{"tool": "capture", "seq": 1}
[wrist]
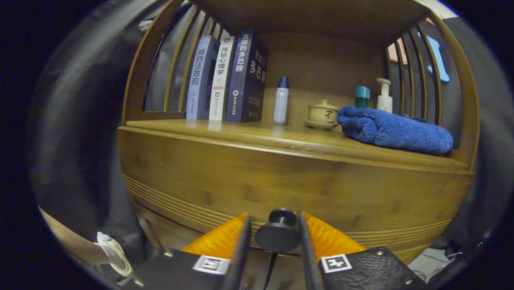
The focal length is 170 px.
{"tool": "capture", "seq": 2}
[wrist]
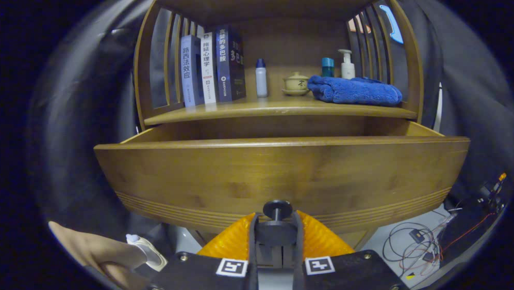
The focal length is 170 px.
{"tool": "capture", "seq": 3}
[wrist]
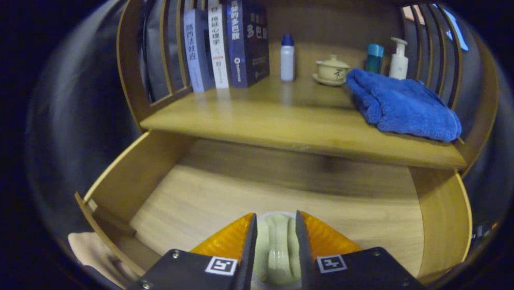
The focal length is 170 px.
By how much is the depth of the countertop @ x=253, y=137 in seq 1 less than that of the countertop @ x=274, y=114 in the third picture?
7.3 centimetres.
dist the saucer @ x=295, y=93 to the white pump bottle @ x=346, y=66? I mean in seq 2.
20.2 centimetres.
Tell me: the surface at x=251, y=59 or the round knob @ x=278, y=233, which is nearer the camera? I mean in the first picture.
The round knob @ x=278, y=233.
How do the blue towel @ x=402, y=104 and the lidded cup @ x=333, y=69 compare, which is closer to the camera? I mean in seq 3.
The blue towel.
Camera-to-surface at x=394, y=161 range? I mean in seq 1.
11.9 centimetres.
